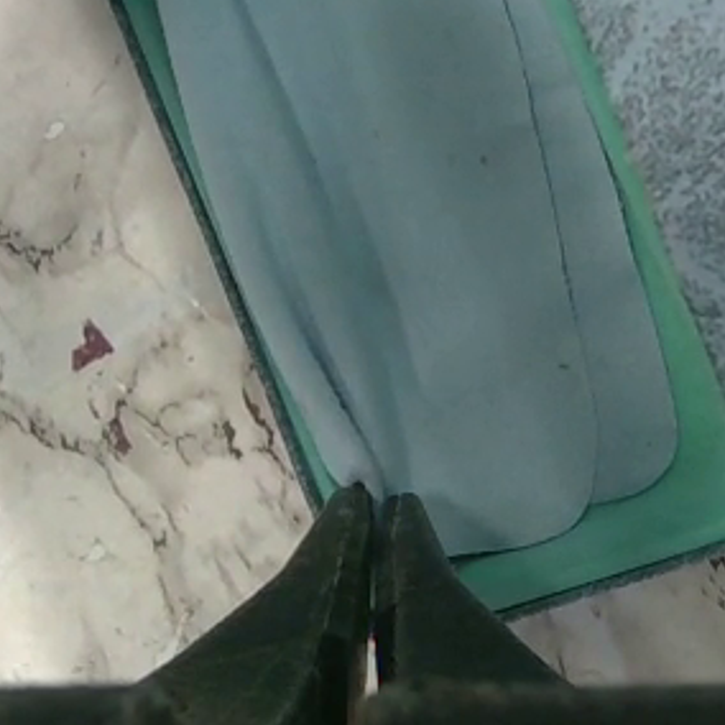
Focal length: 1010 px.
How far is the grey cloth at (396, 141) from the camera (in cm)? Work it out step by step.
Real size ≈ 5.9 cm
Edge pixels: (209, 204), (577, 82)
Size in the image = √((577 − 209)² + (204 − 82)²) = 388 px
Depth = focal length × real size ÷ size in the image = 1010 × 5.9 ÷ 388 = 15.4 cm
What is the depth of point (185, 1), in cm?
15.6
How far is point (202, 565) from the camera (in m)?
0.177
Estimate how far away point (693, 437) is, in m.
0.145
